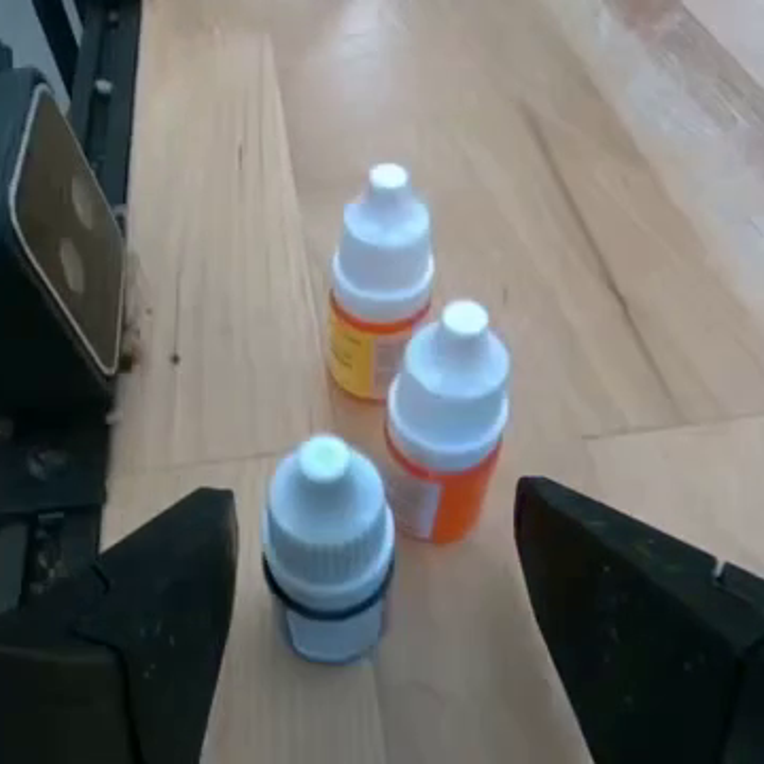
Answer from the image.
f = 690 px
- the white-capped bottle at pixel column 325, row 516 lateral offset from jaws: left by 0.9 centimetres
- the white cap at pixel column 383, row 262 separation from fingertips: 3.8 centimetres
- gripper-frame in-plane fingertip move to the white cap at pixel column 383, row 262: right by 0.1 centimetres, up by 3.5 centimetres
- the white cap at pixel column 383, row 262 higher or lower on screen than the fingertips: higher
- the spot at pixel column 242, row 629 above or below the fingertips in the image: below
